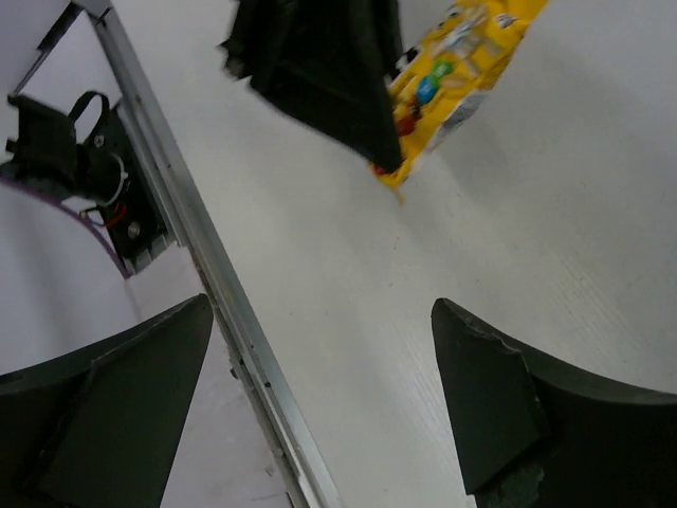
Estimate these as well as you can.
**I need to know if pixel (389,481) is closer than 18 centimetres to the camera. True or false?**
False.

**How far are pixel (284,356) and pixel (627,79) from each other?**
Approximately 35.5 centimetres.

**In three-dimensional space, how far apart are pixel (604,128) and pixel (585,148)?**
Approximately 1.8 centimetres.

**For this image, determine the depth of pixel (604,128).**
Approximately 29.8 centimetres.

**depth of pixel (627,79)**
Approximately 29.5 centimetres.

